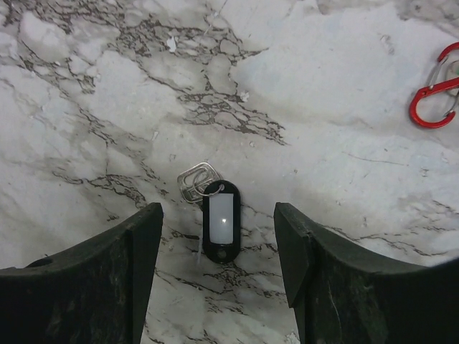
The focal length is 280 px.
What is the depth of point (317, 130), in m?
0.165
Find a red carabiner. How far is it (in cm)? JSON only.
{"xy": [445, 86], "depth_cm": 15.2}
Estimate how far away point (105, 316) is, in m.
0.079
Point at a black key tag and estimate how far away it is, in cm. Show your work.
Pixel: (222, 206)
Edge pixels: (221, 180), (221, 263)
Span in the image = 263 - 180 = 83 px
Physical span: about 4.9 cm
Depth = focal length * physical span / span in the image = 280 * 4.9 / 83 = 16.5 cm
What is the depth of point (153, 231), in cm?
13.0
